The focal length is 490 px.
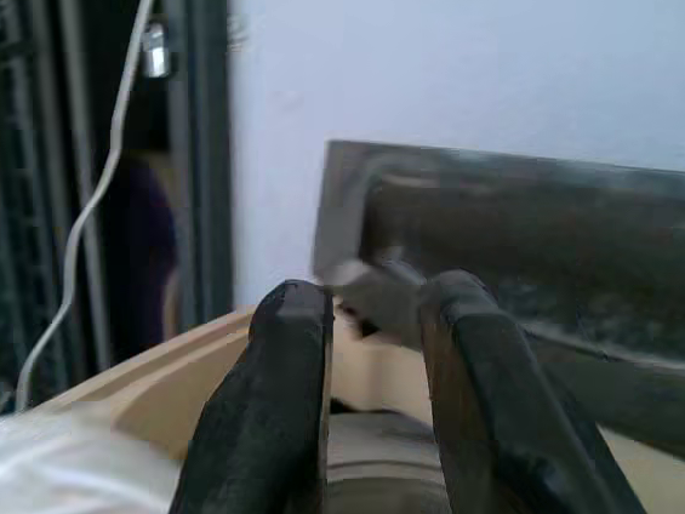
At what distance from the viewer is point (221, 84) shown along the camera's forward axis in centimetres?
72.5

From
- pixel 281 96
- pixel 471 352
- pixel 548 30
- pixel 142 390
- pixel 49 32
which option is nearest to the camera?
pixel 471 352

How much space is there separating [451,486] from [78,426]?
0.27m

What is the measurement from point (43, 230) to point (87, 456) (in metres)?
1.01

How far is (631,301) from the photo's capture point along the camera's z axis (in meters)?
0.33

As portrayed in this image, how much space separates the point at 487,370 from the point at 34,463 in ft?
0.86

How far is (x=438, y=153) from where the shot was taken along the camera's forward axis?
391 millimetres

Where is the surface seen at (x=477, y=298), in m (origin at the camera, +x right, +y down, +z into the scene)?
(0.022, 0.007, 0.081)

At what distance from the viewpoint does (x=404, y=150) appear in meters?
0.40

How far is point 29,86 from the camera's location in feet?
3.13

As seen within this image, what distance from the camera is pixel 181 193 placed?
2.580ft

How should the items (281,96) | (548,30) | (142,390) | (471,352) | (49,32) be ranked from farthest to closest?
(49,32) → (281,96) → (548,30) → (142,390) → (471,352)

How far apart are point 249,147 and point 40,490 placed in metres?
0.55

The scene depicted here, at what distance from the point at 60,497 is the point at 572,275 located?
1.105ft

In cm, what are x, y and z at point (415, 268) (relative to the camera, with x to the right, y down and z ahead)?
(6.1, 0.9, 41.2)

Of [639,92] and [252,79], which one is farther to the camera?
[252,79]

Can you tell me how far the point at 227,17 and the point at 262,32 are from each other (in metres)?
0.08

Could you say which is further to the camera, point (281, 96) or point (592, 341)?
point (281, 96)

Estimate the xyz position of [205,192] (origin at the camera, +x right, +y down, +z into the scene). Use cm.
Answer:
(-21.8, -10.4, 78.4)

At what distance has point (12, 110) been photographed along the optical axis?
41.55 inches

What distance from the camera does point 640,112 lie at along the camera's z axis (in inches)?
16.40

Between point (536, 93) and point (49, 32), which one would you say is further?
point (49, 32)

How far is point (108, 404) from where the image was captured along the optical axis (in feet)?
1.08
